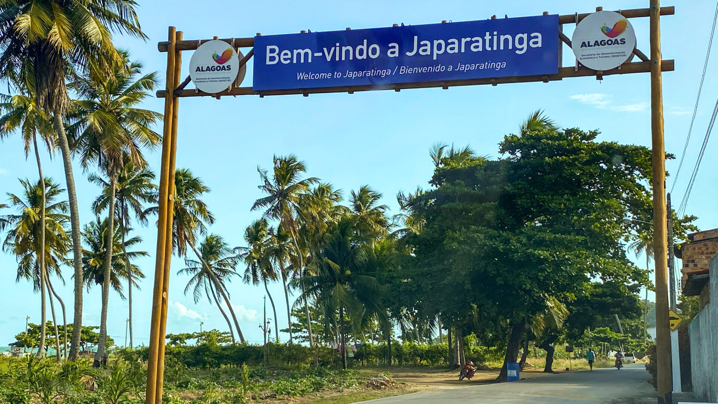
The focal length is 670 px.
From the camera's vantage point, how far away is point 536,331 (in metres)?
33.2

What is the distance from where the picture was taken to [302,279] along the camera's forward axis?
127ft

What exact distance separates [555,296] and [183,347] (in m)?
25.8

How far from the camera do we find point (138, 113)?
91.6 ft

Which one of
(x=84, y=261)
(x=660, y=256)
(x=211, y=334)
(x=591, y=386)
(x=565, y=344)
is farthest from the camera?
(x=565, y=344)

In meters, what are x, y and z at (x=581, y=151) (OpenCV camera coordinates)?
(9.10, -2.07, 27.27)

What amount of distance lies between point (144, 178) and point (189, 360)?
37.7 ft

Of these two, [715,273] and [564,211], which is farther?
[564,211]

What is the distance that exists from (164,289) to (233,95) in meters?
3.31

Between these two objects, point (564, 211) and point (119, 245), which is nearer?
point (564, 211)

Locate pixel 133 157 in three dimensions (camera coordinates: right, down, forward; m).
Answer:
(-9.19, -1.81, 27.22)

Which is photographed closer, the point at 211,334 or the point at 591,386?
the point at 591,386

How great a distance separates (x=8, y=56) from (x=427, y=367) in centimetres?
3188

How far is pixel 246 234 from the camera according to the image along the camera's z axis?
52.0m

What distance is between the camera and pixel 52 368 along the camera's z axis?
17.3 m

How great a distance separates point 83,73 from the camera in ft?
77.9

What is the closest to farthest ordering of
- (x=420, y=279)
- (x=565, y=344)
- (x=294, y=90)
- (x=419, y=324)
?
(x=294, y=90) → (x=420, y=279) → (x=419, y=324) → (x=565, y=344)

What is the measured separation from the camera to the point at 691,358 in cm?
1797

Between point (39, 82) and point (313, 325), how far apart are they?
46.7 metres

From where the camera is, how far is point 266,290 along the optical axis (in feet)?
181

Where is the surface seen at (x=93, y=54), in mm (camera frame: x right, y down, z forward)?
(-9139, -5082, 22984)

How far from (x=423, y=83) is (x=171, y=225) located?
467 cm

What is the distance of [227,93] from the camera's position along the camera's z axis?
10891 millimetres
